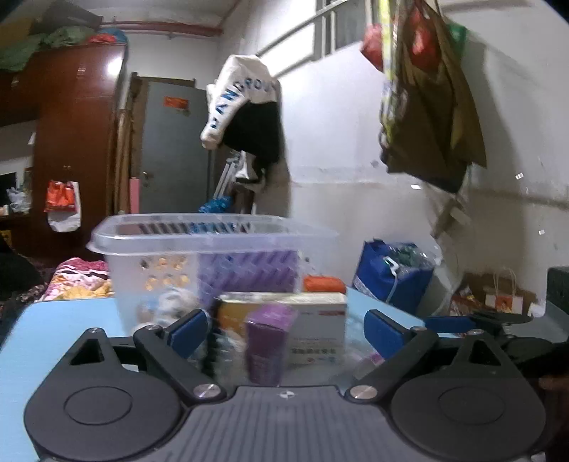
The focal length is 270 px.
[request] The surface at (157, 160) is how far from the camera, in m?
[reply] 2.34 m
[request] How far is the surface at (235, 195) from me, looking through this camera, in m?
[reply] 1.90 m
[request] Could you estimate how far the surface at (182, 162) is from the camera, in m?
[reply] 2.51 m
[request] The surface at (172, 149) is how far from the camera, in m?
[reply] 2.40 m
